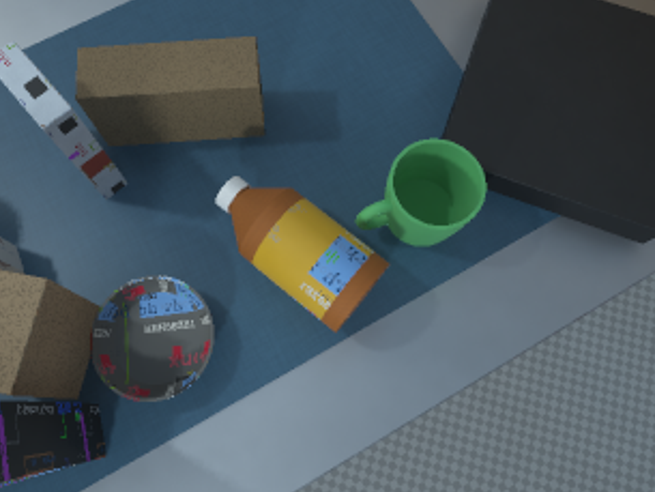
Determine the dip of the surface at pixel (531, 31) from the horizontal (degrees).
0
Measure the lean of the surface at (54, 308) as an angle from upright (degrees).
0
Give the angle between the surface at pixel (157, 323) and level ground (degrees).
0
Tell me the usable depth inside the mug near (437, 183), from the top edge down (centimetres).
6.9
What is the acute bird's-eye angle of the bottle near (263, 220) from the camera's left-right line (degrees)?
39
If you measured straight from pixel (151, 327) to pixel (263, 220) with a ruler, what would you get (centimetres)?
13.6
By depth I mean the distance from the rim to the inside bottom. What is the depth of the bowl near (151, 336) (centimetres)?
2.1
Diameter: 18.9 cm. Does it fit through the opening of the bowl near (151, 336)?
no
